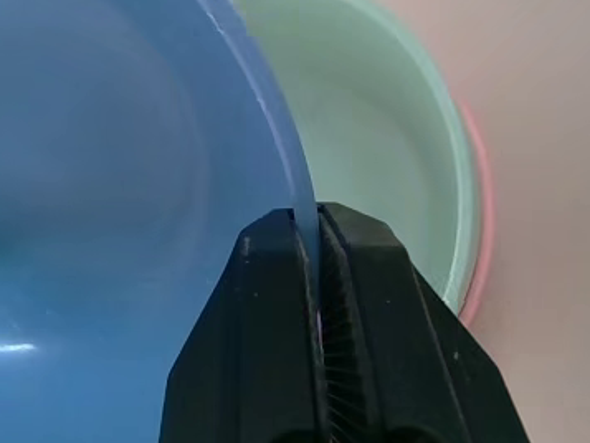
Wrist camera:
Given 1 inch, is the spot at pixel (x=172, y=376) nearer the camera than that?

no

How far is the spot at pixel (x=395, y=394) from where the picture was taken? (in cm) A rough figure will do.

approx. 6 centimetres

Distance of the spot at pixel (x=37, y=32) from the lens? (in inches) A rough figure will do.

approx. 5 inches

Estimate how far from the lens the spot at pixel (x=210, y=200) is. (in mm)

approx. 126 millimetres

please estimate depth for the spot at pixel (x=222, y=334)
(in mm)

approx. 69 millimetres

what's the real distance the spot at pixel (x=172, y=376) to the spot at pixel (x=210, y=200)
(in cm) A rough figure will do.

approx. 6 centimetres

